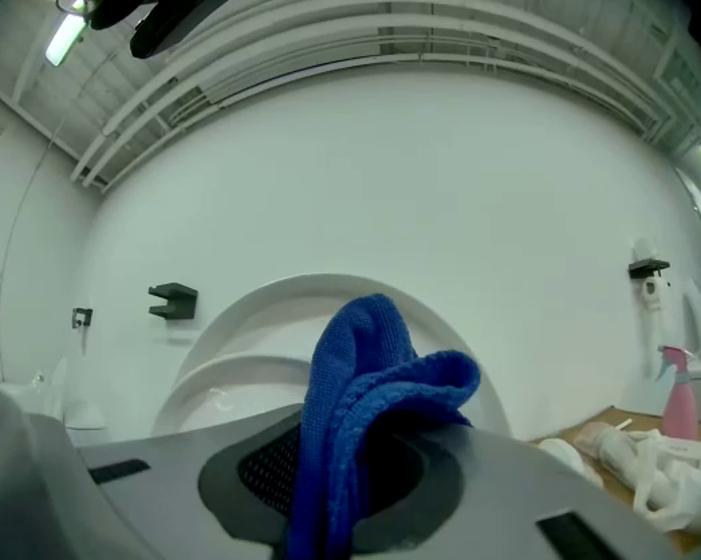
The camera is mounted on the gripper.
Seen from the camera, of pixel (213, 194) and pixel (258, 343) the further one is pixel (213, 194).
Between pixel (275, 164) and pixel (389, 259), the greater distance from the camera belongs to pixel (275, 164).
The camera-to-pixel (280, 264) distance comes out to 59.3 cm.
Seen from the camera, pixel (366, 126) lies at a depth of 80.9 cm.
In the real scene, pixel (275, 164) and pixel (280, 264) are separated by 51.8 cm, point to point.
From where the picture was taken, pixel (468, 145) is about 69.8 cm away.
